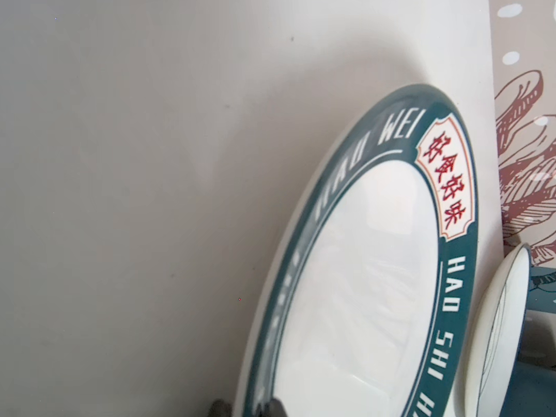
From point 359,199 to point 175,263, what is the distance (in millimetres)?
71

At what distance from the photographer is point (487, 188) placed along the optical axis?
0.29 m

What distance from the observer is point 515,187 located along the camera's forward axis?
1.095ft

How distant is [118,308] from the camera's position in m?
0.07

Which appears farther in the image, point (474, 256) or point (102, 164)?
point (474, 256)

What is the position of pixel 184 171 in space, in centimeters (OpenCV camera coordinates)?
(-2.1, -0.8, 7.5)

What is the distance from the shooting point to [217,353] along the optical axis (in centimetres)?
9.0

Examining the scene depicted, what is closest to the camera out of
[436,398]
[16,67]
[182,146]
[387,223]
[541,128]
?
[16,67]

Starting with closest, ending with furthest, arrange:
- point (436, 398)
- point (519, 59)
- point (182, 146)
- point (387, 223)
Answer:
point (182, 146) → point (387, 223) → point (436, 398) → point (519, 59)

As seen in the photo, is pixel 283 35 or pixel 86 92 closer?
pixel 86 92

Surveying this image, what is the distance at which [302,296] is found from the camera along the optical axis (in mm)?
106

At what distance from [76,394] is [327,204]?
7.2cm

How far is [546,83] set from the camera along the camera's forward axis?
261 millimetres

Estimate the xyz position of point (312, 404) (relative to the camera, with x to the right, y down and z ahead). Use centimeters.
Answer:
(1.1, 6.3, 12.0)

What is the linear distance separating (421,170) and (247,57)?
3.98 inches

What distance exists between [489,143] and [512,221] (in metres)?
0.13

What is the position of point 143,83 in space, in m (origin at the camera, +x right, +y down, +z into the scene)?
(-0.026, -0.023, 0.066)

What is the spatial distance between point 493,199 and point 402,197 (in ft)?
0.66

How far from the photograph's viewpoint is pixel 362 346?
14.3cm

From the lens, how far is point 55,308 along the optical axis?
58mm

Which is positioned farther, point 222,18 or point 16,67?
point 222,18

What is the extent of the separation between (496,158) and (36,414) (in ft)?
1.07

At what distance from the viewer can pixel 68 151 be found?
0.187 feet
